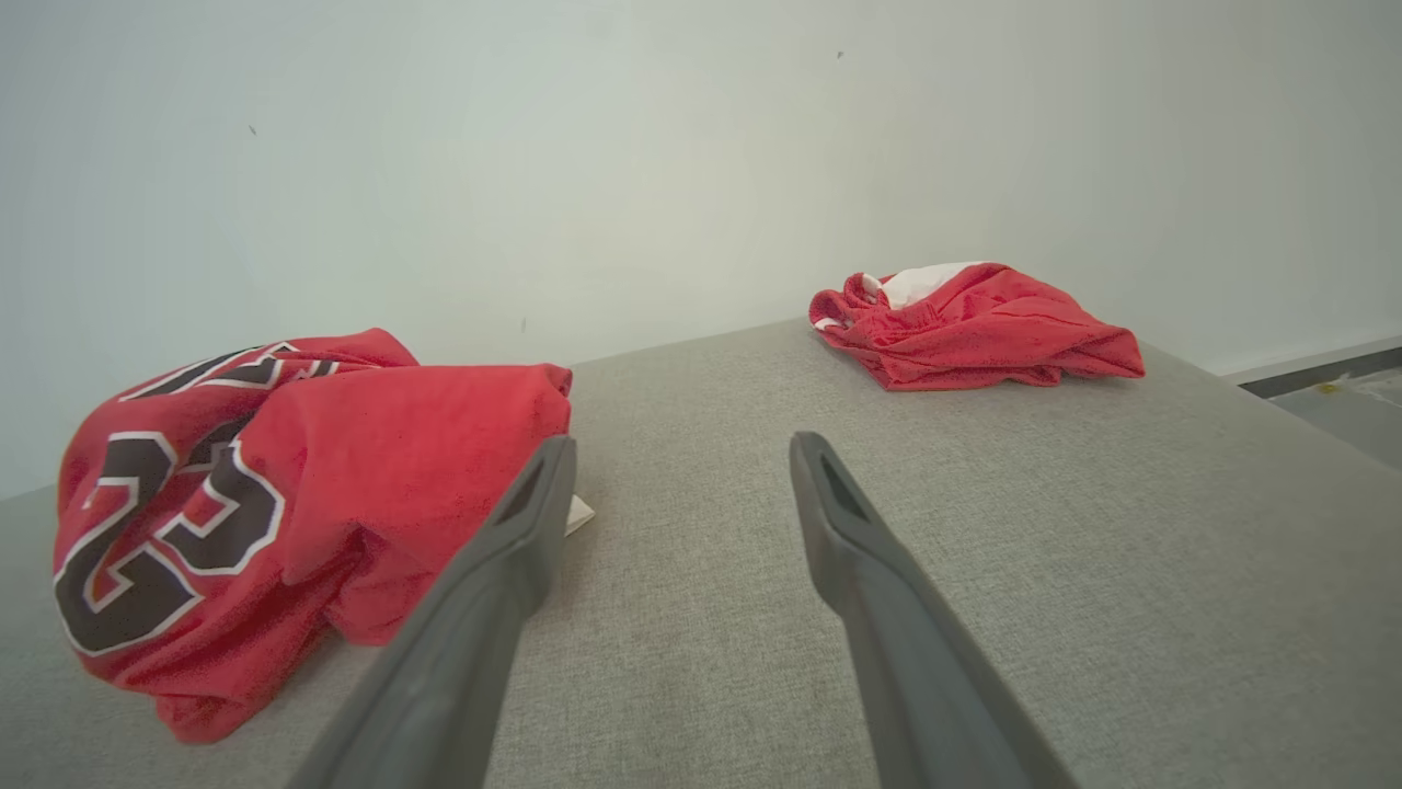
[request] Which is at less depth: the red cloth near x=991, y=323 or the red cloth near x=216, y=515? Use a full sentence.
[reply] Of the red cloth near x=991, y=323 and the red cloth near x=216, y=515, nearest the camera position is the red cloth near x=216, y=515.
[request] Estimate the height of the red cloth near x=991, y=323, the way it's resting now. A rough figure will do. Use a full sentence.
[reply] In this pose, the height of the red cloth near x=991, y=323 is 4 centimeters.
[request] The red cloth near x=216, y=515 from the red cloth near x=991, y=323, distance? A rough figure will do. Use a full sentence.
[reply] The real-world distance between the red cloth near x=216, y=515 and the red cloth near x=991, y=323 is approximately 36 centimeters.
